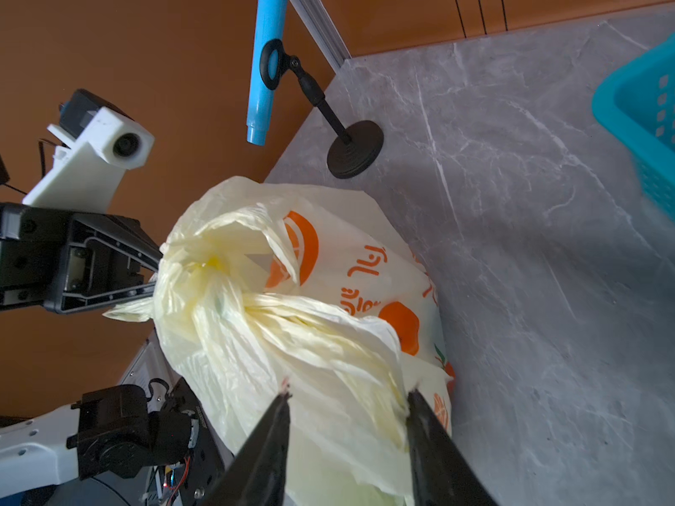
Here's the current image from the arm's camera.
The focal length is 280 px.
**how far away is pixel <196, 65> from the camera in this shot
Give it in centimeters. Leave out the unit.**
55.5

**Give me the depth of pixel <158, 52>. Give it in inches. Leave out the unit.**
20.3

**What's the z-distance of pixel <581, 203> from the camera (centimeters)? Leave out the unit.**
27.6

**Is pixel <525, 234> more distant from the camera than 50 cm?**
No

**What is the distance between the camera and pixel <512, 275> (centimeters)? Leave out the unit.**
28.5

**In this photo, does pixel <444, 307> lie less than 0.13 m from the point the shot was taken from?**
No

